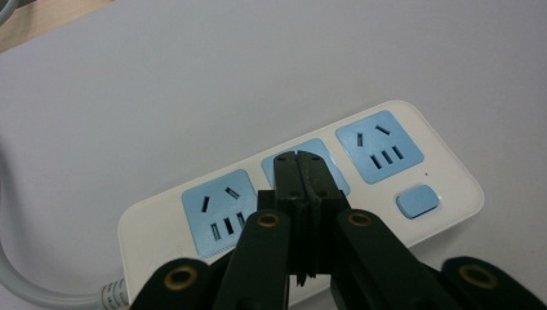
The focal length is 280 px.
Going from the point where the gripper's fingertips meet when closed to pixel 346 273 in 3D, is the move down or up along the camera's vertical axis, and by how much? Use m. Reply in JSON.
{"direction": "down", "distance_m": 0.021}

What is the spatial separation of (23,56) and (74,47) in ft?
0.13

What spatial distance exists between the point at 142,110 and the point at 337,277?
0.595ft

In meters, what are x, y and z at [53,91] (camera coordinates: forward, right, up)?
(0.214, -0.170, 0.050)

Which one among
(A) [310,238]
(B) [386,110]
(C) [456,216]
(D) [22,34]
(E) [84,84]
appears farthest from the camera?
(D) [22,34]

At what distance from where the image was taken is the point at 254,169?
0.468 feet

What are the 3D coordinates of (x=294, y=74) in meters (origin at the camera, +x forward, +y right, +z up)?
(0.212, 0.016, 0.061)

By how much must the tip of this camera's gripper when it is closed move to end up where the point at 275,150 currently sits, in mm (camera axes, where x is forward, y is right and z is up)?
(34, -9, 10)

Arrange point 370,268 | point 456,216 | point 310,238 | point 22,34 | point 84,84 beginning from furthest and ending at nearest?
point 22,34 > point 84,84 > point 456,216 > point 310,238 > point 370,268

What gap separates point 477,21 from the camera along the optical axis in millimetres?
231

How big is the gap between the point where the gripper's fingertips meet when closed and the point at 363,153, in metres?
0.05

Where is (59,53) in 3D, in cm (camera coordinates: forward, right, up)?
(23.3, -17.9, 8.5)

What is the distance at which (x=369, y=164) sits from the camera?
14.2cm

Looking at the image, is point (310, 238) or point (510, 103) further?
point (510, 103)

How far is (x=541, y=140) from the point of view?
0.18 meters

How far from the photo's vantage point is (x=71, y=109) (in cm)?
20.5

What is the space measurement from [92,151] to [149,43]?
0.10 meters

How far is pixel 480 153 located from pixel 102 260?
234 millimetres

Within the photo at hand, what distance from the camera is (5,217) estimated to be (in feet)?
0.55

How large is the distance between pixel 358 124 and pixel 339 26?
123mm

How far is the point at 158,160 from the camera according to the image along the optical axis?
0.18m

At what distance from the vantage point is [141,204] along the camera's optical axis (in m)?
0.14

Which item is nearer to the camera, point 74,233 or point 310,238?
point 310,238

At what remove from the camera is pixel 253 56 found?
0.730 feet

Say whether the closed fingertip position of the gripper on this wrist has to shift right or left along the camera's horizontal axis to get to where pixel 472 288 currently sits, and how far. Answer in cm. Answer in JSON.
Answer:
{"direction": "right", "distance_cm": 2.8}

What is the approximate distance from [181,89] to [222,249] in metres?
0.13

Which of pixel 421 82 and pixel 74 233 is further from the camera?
pixel 421 82
